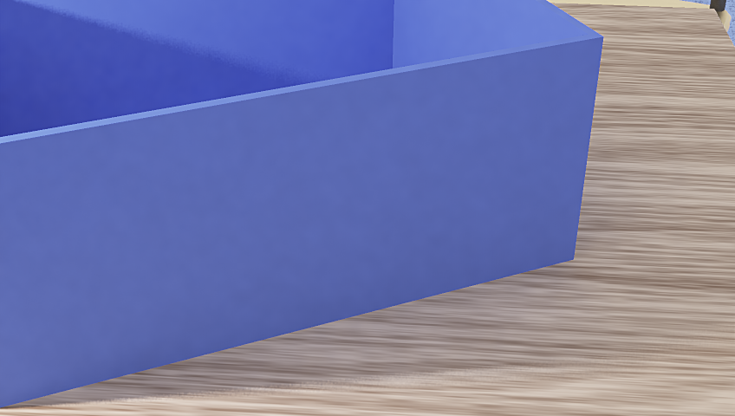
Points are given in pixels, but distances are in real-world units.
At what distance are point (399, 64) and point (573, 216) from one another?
0.917 feet

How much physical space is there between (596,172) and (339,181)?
0.303 m

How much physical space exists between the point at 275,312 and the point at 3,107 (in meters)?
0.318

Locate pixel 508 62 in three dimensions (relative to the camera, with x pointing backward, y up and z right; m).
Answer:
(-0.669, 0.089, 0.086)

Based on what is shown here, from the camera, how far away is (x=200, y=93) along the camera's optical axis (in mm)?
924

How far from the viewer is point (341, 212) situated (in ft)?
2.207

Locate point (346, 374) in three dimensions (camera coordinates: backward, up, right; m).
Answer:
(-0.669, -0.102, -0.013)

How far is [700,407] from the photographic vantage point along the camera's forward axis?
0.648 meters

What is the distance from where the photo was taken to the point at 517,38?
77.5 centimetres

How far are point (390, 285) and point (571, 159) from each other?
14.7cm

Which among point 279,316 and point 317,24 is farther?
point 317,24

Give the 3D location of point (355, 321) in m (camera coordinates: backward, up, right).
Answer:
(-0.714, -0.074, -0.008)

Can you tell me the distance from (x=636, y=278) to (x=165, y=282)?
1.072 ft

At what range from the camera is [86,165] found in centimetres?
58.7

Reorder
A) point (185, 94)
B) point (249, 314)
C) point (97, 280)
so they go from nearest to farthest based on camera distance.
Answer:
point (97, 280)
point (249, 314)
point (185, 94)

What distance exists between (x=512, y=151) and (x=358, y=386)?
7.12 inches

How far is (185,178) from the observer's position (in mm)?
616

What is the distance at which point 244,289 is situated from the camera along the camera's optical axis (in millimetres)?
671

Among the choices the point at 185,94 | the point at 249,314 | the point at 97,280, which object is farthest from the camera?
the point at 185,94

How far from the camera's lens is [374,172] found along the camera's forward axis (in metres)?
0.668

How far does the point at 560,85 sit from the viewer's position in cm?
69.4

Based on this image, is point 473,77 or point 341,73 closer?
point 473,77
